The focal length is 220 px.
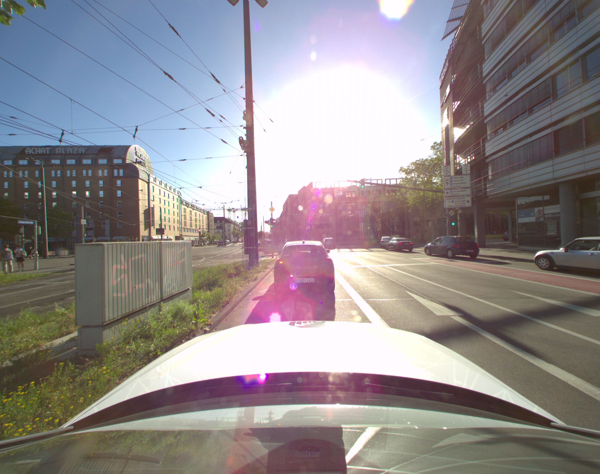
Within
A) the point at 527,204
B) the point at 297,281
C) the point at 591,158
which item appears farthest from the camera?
the point at 527,204

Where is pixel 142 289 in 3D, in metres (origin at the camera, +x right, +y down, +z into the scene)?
(-2.65, 0.86, 3.68)

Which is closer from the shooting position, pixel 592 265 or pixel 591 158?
pixel 592 265

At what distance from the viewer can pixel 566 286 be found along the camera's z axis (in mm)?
6449

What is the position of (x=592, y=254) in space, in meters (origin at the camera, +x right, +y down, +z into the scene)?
(10.15, 0.64, 7.91)

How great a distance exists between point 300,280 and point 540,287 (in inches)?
271

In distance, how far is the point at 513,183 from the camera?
52.8ft

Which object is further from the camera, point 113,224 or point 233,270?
point 113,224

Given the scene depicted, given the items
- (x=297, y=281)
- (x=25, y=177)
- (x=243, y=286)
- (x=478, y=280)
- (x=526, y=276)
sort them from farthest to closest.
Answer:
(x=25, y=177) → (x=526, y=276) → (x=478, y=280) → (x=243, y=286) → (x=297, y=281)

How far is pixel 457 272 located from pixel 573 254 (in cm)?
412

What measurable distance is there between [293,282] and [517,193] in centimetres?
2055

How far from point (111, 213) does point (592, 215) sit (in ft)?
269

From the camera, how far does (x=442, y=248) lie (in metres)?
15.8

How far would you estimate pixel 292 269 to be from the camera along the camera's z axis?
5.84 metres

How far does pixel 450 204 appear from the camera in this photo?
20156 mm

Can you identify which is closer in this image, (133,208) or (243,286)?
(243,286)

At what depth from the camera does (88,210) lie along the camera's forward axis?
58907 mm

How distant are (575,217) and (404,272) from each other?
40.2 feet

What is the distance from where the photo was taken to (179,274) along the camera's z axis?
4761 millimetres

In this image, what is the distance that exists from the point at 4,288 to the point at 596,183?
96.0 ft

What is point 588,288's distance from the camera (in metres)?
6.17

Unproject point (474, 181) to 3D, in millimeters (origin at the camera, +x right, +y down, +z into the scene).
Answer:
(15643, -4908, 20625)

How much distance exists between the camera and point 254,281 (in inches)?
289
